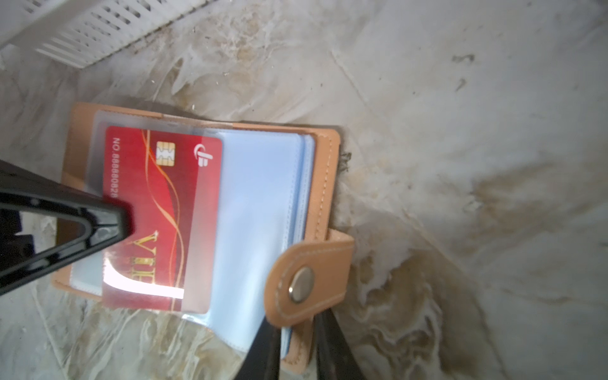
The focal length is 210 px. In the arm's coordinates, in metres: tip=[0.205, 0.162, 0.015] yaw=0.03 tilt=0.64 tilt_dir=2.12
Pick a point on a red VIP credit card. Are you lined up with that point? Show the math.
Red VIP credit card: pixel (161, 168)
Spot straight below the gripper: (304, 306)
Offset right in the image ≈ -0.071 m
Offset up in the image ≈ 0.061 m
Image right, in the arm's axes = (cos(yaw), sin(yaw)) = (cos(0.03), sin(0.03)) = (1.000, 0.030)
Image up, in the arm's axes = (-sin(yaw), cos(yaw)) = (-0.030, 1.000)
Move = offset right · image right + offset up · image up = -0.071 · (1.000, 0.030) + 0.061 · (-0.030, 1.000) = (-0.073, 0.059) m
Target = tip + move = (0.205, 0.162) + (-0.073, 0.059) = (0.132, 0.221) m
Distance to move = √((-0.073)² + 0.059²) = 0.094 m
Lined up (within 0.02 m)? 0.094 ≥ 0.02, so no
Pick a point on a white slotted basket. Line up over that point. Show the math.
White slotted basket: pixel (77, 30)
Spot straight below the gripper: (304, 306)
Offset right in the image ≈ -0.131 m
Offset up in the image ≈ 0.138 m
Image right, in the arm's axes = (cos(yaw), sin(yaw)) = (cos(0.03), sin(0.03)) = (1.000, 0.030)
Image up, in the arm's axes = (-sin(yaw), cos(yaw)) = (-0.030, 1.000)
Move = offset right · image right + offset up · image up = -0.131 · (1.000, 0.030) + 0.138 · (-0.030, 1.000) = (-0.135, 0.134) m
Target = tip + move = (0.205, 0.162) + (-0.135, 0.134) = (0.070, 0.296) m
Distance to move = √((-0.135)² + 0.134²) = 0.190 m
Lined up already (within 0.02 m)? 0.190 ≥ 0.02, so no
